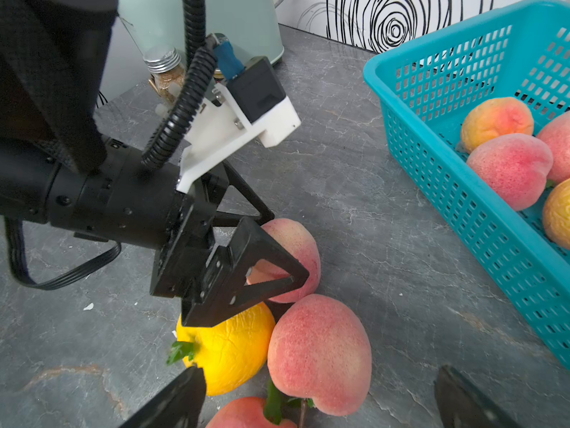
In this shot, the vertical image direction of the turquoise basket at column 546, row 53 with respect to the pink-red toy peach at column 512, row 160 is up.
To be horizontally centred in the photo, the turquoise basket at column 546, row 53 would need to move left.
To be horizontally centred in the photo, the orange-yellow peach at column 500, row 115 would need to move left.
